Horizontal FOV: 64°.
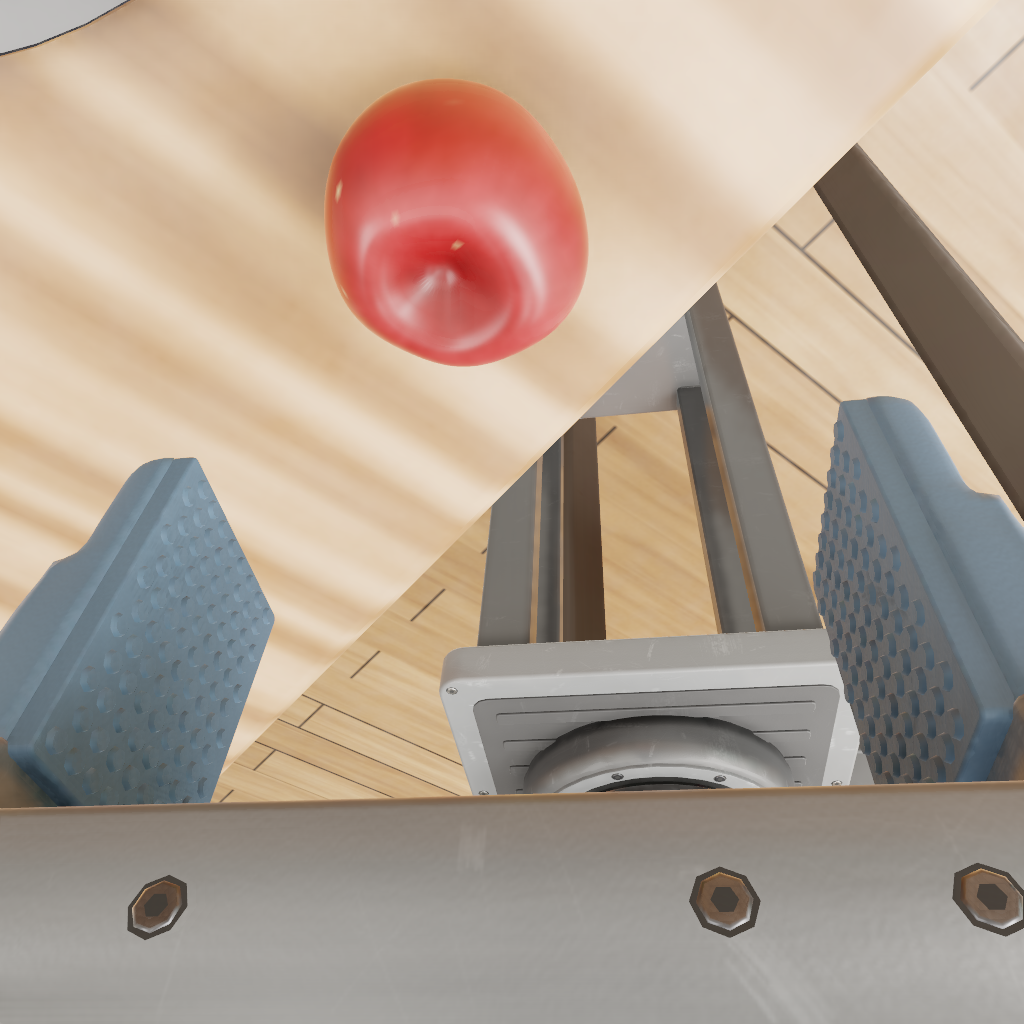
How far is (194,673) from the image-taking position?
12.0 centimetres

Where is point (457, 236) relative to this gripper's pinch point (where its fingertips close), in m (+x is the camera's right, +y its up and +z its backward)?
(-0.012, 0.058, -0.035)

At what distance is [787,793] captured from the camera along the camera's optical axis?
0.06 m

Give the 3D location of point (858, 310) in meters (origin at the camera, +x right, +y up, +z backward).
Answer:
(0.514, 0.299, -1.209)

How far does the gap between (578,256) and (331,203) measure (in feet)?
0.18

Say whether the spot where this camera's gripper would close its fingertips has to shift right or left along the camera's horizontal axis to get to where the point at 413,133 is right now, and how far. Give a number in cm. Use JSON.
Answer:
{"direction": "left", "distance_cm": 2.1}

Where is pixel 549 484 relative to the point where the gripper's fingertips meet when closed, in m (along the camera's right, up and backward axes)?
(0.031, 0.025, -0.560)

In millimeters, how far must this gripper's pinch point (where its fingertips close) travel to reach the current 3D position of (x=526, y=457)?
152

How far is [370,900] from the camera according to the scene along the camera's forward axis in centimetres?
6.2

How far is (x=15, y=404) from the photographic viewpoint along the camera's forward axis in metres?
0.28

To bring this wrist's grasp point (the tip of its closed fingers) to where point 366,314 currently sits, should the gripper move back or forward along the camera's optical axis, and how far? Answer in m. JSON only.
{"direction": "forward", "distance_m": 0.049}

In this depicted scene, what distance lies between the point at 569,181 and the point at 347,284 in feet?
0.18

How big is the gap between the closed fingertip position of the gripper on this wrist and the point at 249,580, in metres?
0.05

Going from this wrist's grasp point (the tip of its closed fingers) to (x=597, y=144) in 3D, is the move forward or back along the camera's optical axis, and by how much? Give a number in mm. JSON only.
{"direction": "forward", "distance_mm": 81}

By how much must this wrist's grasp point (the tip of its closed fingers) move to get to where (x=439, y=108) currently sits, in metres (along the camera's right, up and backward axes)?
(-0.016, 0.086, -0.038)

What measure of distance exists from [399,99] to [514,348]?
0.06 meters

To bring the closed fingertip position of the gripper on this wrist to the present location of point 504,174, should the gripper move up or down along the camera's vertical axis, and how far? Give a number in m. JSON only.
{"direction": "up", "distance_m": 0.070}

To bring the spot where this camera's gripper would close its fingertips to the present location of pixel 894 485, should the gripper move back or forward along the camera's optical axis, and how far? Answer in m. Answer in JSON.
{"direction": "back", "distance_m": 0.033}

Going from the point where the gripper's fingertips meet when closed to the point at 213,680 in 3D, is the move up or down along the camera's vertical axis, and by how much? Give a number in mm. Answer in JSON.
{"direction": "down", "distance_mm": 24}

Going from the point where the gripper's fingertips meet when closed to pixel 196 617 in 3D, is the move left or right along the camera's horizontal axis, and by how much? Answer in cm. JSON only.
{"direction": "left", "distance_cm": 4.8}
